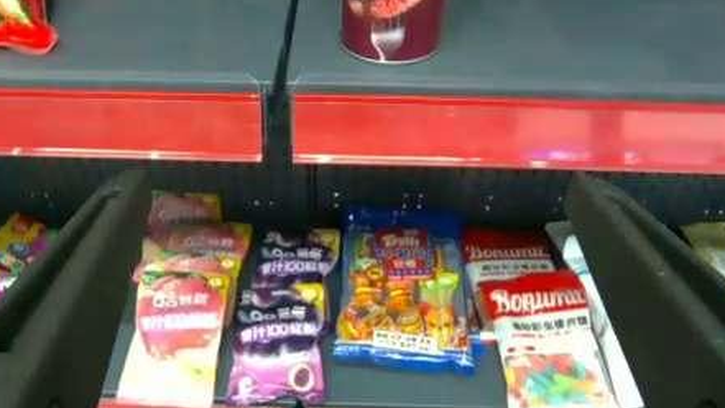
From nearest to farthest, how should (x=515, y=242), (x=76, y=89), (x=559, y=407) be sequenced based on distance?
(x=76, y=89) < (x=559, y=407) < (x=515, y=242)

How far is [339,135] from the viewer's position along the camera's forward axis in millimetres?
318

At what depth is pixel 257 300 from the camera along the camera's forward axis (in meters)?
0.681

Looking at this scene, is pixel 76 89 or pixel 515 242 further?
pixel 515 242

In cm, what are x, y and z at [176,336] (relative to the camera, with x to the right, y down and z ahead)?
(-22.3, 15.9, 62.8)

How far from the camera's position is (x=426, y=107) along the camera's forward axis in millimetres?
315

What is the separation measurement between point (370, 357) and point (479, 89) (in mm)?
396

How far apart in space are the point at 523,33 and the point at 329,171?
0.407 m

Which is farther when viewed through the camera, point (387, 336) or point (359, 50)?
point (387, 336)

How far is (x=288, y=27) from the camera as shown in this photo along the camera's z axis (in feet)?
1.255

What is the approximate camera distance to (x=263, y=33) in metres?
0.365

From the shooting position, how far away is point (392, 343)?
0.627 m

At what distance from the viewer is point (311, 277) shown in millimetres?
700

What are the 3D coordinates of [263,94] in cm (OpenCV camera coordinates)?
(-5.8, -6.4, 31.5)

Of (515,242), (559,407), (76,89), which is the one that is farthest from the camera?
(515,242)

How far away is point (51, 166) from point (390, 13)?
0.640 metres

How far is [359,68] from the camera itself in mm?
332

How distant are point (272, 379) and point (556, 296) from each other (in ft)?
1.164

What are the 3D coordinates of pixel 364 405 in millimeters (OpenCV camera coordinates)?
(1, 227, 605)

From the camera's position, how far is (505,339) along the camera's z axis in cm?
64.8

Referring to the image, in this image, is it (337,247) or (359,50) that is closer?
(359,50)

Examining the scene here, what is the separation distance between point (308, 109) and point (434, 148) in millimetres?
78

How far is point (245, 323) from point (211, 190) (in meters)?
0.213
